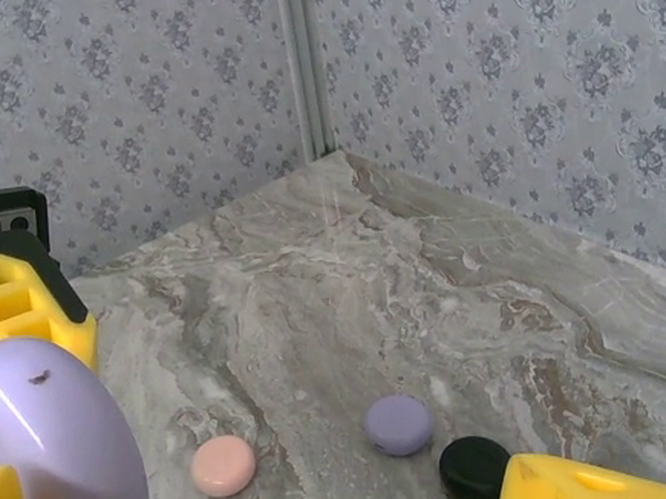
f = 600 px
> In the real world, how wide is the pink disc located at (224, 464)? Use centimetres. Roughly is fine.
5 centimetres
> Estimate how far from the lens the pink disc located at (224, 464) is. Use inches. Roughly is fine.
17 inches
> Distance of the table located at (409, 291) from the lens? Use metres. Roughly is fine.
0.60 metres
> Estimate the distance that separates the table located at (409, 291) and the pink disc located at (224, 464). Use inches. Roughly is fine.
10 inches
